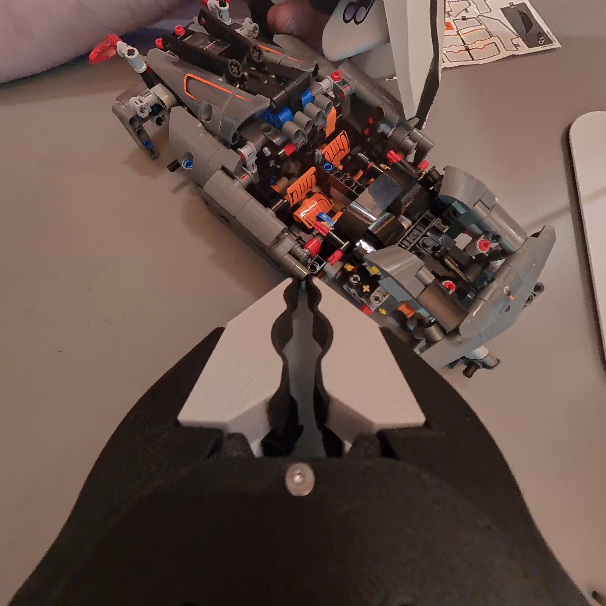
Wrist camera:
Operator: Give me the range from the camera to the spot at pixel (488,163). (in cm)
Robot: Around 19.5cm.
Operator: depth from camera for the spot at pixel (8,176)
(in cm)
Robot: Around 18.7cm.
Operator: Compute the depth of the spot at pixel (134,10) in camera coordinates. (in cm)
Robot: Around 19.2cm.
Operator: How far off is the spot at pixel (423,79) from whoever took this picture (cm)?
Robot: Around 13.6cm.
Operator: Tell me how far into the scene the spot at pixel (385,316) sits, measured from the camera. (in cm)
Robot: Around 16.2cm.
